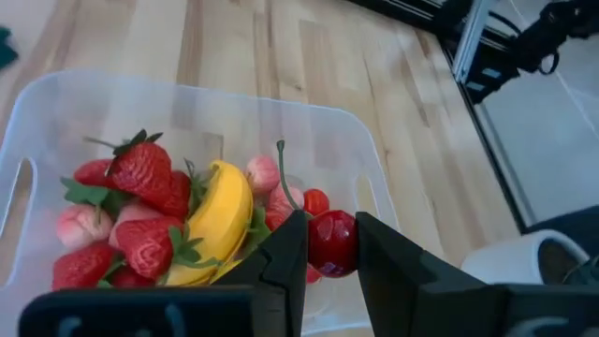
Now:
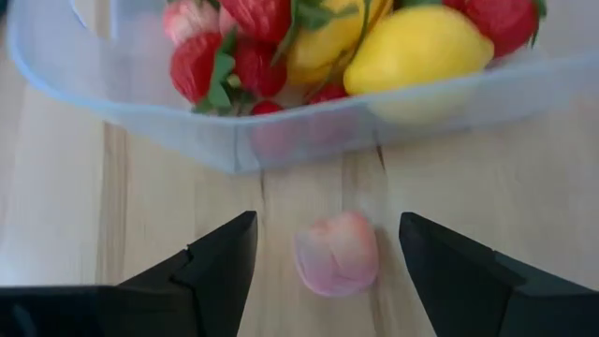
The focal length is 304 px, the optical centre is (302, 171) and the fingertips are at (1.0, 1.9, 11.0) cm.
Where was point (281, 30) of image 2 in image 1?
[161, 271]
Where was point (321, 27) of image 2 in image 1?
[188, 267]
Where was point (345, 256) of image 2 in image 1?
out of view
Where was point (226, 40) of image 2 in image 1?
[110, 267]
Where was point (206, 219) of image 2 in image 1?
out of view
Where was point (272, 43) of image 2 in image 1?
[149, 277]
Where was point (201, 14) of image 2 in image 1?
[95, 229]
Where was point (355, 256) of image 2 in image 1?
out of view
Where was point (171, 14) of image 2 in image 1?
[67, 219]
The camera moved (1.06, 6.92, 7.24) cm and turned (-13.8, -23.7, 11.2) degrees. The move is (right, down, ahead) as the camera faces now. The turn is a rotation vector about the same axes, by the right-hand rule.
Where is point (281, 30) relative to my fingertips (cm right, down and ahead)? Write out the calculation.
Same point in image 1: (161, 271)
Lens distortion: small
Without the rotation = (161, 271) rotated by (13.8, 23.7, -11.2) degrees = (311, 200)
Disparity in y = 200 - 30 = 170 px
Pixels from centre = 200 - 171 = 29 px
Depth = (focal length * move down - pixels from centre * move ahead) / disparity = (304 * 6.92 - 29 * 7.24) / 170 = (2103.68 - 209.96) / 170 = 1893.72 / 170 = 11.1 cm
Right of the camera = (x - centre x) * depth / focal length = (281 - 302) * 11.1 / 304 = -0.8 cm
Down from the camera = (y - centre y) * depth / focal length = (30 - 171) * 11.1 / 304 = -5.1 cm
From the fingertips = (right, down, depth) - fingertips = (-0.8, -5.1, 11.1) - (1.0, 1.9, 11.0) = (-1.8, -7.0, 0.1) cm
If I closed now, would that point be between the fingertips? no
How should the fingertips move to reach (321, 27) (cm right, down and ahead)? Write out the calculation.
Same point in image 1: (188, 267)
Lens distortion: small
Without the rotation = (188, 267) rotated by (13.8, 23.7, -11.2) degrees = (332, 194)
Disparity in y = 194 - 27 = 167 px
Pixels from centre = 194 - 171 = 23 px
Depth = (focal length * move down - pixels from centre * move ahead) / disparity = (304 * 6.92 - 23 * 7.24) / 167 = (2103.68 - 166.52) / 167 = 1937.16 / 167 = 11.6 cm
Right of the camera = (x - centre x) * depth / focal length = (321 - 302) * 11.6 / 304 = 0.7 cm
Down from the camera = (y - centre y) * depth / focal length = (27 - 171) * 11.6 / 304 = -5.5 cm
From the fingertips = (right, down, depth) - fingertips = (0.7, -5.5, 11.6) - (1.0, 1.9, 11.0) = (-0.3, -7.4, 0.6) cm
If I closed now, would that point be between the fingertips? no
